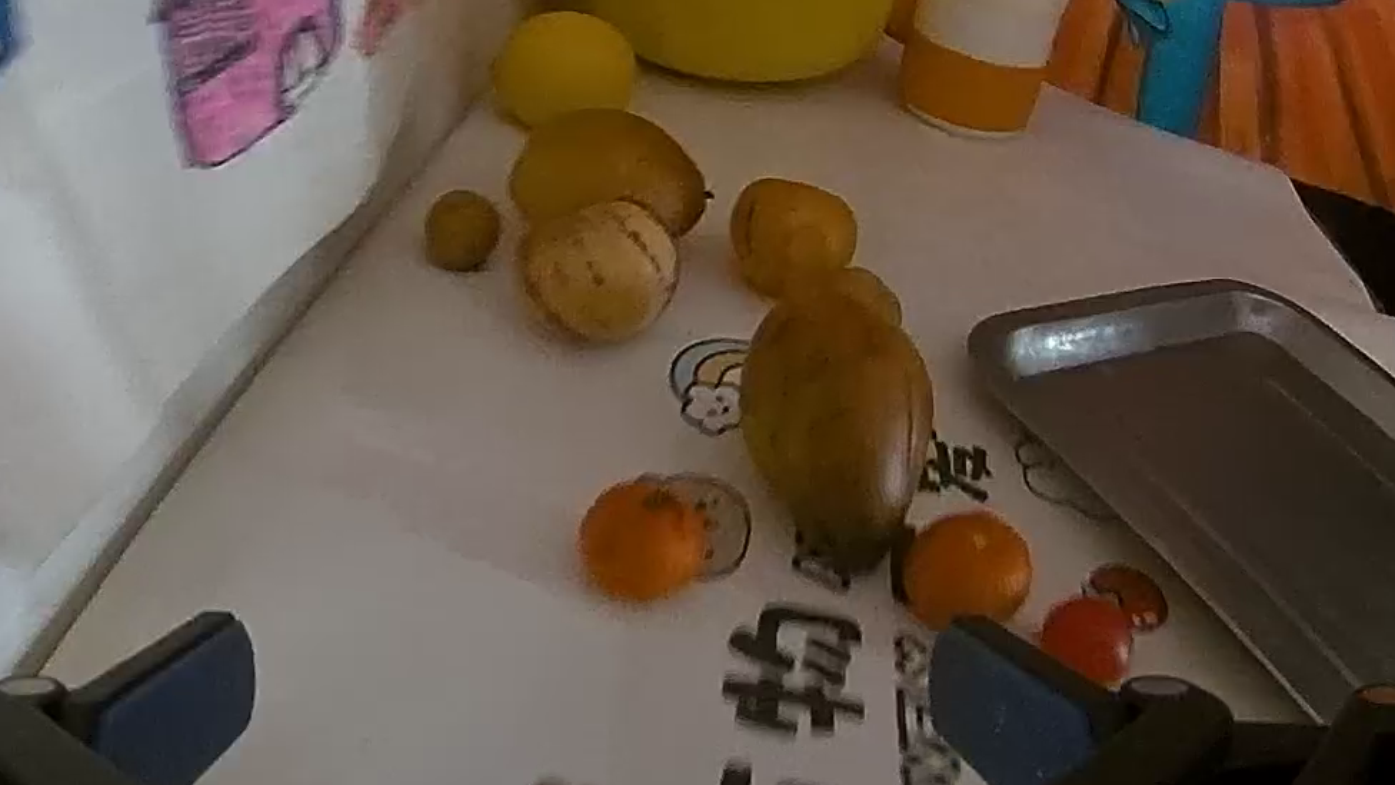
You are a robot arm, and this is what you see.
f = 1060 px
The physical width of the brown oval fruit at pixel <602, 268> comes out to 47 mm.
The brown oval fruit at pixel <602, 268> lies at a distance from the orange-and-white cup at pixel <976, 55> of about 307 mm.
Depth-wise, of the orange-and-white cup and the brown oval fruit at pixel <602, 268>, the nearer is the brown oval fruit.
From the lens, the metal tray is about 321 mm away.
